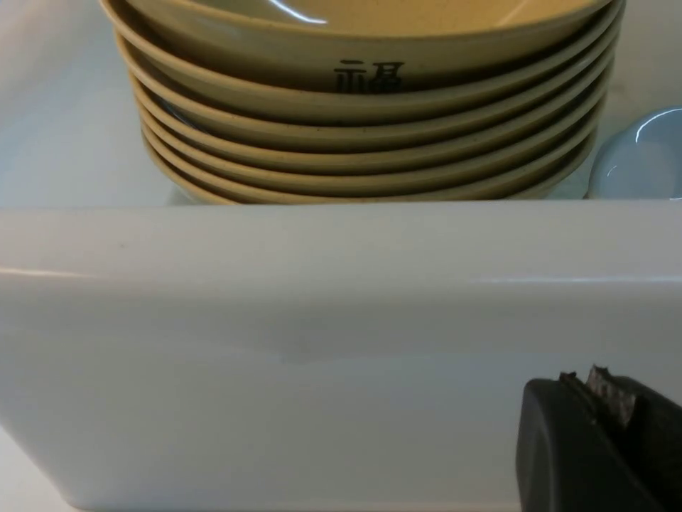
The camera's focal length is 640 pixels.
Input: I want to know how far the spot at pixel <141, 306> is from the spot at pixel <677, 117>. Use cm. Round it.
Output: about 25 centimetres
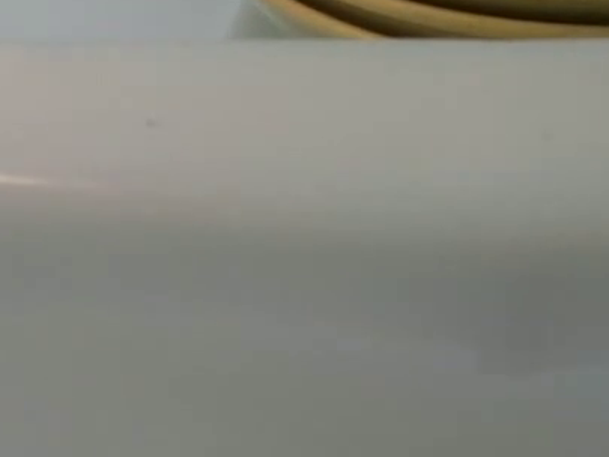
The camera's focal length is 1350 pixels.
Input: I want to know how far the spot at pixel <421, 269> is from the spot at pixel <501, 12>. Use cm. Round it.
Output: about 11 centimetres
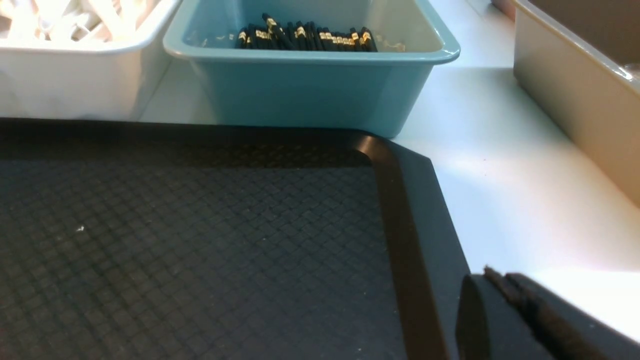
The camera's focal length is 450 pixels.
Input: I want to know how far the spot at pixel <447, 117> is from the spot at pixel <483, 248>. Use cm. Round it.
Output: about 19 centimetres
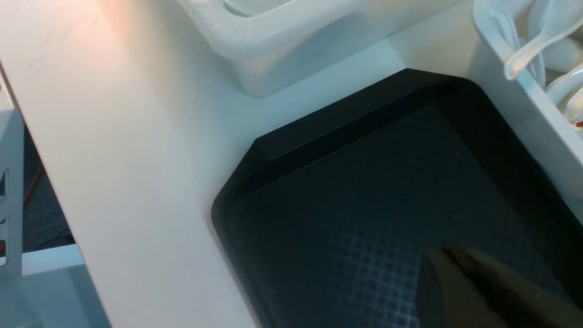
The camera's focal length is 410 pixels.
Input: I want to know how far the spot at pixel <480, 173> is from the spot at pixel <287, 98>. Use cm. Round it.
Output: about 21 centimetres
